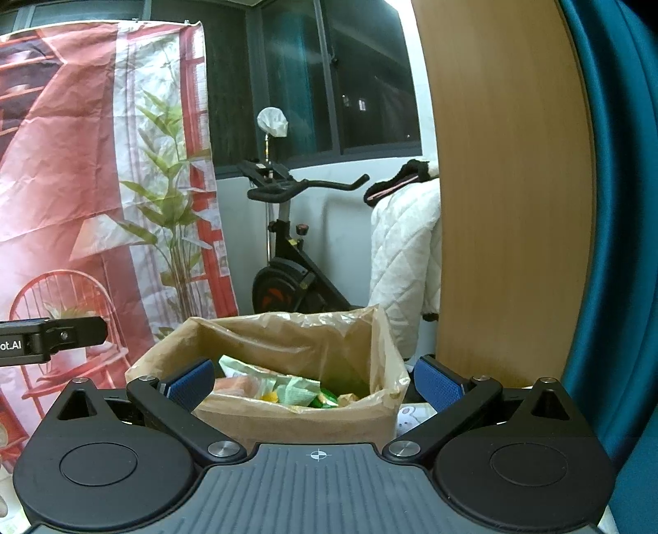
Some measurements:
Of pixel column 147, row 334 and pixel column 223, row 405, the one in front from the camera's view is pixel column 223, row 405.
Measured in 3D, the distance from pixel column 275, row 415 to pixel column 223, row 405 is 5.6 centimetres.
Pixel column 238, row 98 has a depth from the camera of 172.8 centimetres.
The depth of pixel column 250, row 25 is 160.6 centimetres.
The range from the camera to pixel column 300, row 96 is 167.4 centimetres.
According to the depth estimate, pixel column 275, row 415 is 27.6 centimetres from the camera.
